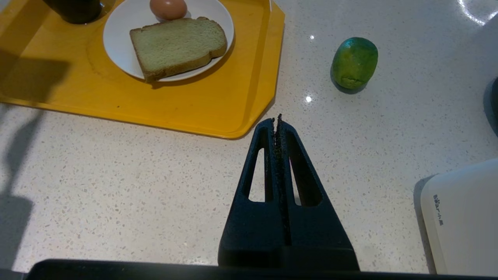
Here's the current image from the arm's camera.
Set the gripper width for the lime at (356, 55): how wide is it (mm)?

57

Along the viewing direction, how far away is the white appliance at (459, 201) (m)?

0.24

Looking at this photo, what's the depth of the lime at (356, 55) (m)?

0.33

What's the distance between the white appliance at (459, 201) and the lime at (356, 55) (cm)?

20

